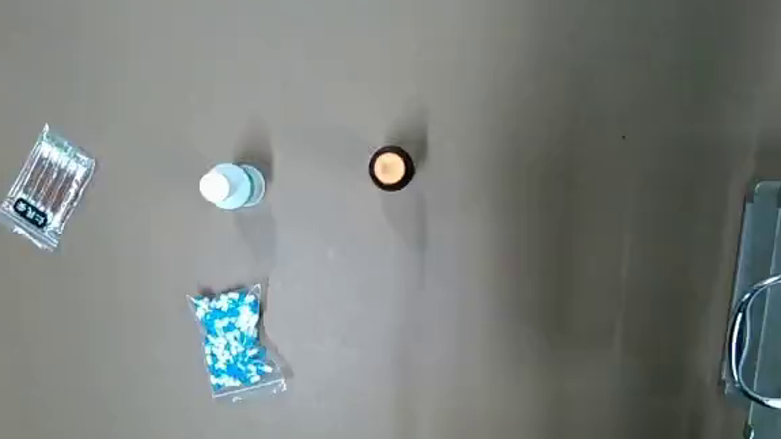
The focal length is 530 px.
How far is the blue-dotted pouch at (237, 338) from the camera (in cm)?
65.6
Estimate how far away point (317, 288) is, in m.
0.619
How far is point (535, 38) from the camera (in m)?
0.555
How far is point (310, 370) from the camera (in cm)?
63.9
